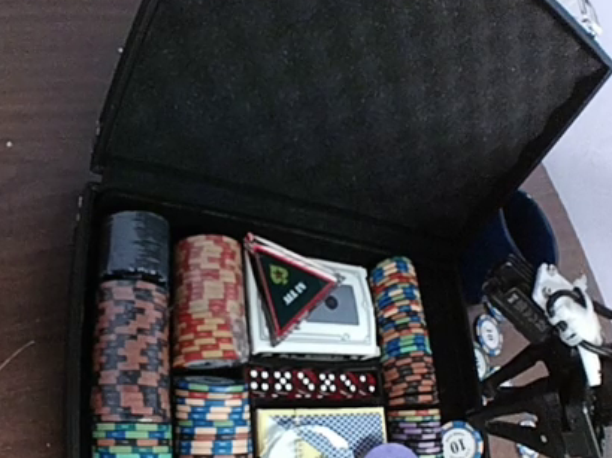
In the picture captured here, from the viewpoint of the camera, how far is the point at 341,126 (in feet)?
0.984

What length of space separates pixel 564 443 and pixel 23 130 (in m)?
0.401

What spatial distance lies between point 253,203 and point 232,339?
0.090 m

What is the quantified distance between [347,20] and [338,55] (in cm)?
2.2

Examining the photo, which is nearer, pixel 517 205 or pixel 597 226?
pixel 517 205

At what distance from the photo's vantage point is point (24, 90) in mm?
291

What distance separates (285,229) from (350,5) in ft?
0.457

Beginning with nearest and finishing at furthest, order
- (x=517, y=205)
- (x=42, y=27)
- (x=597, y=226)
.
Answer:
1. (x=42, y=27)
2. (x=517, y=205)
3. (x=597, y=226)

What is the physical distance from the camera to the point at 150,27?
219 mm

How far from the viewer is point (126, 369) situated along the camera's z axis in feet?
0.697

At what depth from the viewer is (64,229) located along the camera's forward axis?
26.9cm

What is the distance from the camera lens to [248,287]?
0.288 m

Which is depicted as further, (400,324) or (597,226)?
(597,226)

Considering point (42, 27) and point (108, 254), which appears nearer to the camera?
point (108, 254)

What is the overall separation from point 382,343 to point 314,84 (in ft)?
0.568

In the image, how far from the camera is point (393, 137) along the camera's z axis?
1.043ft

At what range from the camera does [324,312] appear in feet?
1.013

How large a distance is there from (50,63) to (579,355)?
39.8 cm

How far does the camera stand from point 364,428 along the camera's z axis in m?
0.288

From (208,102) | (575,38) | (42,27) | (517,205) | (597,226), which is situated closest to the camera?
(208,102)

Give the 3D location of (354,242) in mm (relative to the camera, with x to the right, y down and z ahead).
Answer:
(33, 9, 342)

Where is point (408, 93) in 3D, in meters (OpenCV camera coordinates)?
(0.062, -0.084, 0.297)

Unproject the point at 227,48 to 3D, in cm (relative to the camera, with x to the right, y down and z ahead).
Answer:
(-3.9, -9.2, 24.3)
